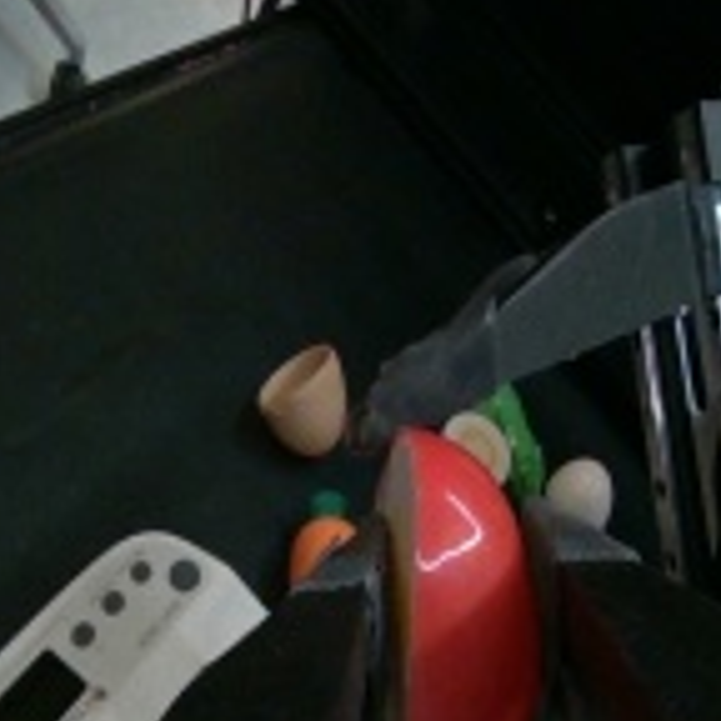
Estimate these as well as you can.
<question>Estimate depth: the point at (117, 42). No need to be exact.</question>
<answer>1389 mm</answer>
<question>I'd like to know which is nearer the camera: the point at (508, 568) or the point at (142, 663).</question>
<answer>the point at (508, 568)</answer>
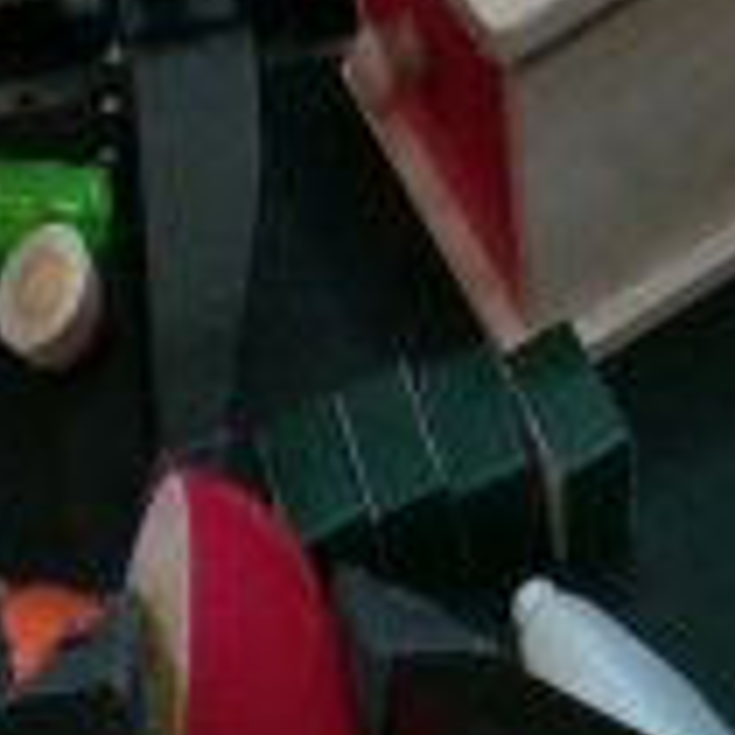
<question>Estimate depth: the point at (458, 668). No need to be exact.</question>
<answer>111 mm</answer>
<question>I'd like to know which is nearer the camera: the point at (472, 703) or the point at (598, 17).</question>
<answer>the point at (472, 703)</answer>
